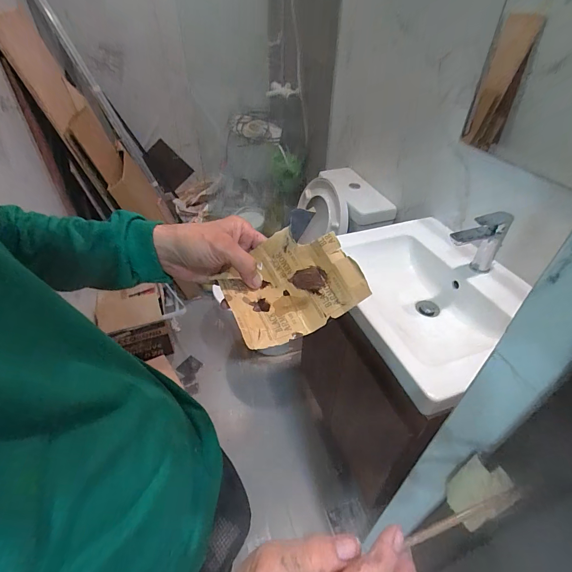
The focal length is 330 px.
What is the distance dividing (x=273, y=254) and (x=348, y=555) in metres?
0.262

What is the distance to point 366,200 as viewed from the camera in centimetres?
128.6

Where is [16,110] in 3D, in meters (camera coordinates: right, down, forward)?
(-0.891, -0.581, 1.106)

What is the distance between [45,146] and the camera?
1205 mm

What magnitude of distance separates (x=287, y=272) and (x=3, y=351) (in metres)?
0.240

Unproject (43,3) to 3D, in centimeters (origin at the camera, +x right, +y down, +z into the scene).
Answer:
(-104.3, -121.6, 143.8)

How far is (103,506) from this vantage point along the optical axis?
0.268 m

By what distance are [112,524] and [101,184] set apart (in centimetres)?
141.9

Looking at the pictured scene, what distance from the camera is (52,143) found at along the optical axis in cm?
122.9

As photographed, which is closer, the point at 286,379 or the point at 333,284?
the point at 333,284

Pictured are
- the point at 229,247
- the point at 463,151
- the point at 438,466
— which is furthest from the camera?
the point at 463,151

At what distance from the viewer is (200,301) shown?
73.07 inches

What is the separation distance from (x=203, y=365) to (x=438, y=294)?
1.120 metres

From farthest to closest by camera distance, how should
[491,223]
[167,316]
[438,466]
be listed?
[167,316]
[491,223]
[438,466]

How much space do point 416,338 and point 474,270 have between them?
25.6 cm

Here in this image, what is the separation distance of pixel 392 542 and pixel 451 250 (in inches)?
33.57

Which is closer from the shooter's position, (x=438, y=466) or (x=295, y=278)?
(x=295, y=278)

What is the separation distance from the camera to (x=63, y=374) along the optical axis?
10.46 inches

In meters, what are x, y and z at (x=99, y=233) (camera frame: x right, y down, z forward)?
(-0.188, -0.053, 0.338)

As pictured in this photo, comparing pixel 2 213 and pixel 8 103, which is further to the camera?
pixel 8 103

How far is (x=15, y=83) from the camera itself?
3.592 ft

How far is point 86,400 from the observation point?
0.902 ft

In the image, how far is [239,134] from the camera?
193.4cm
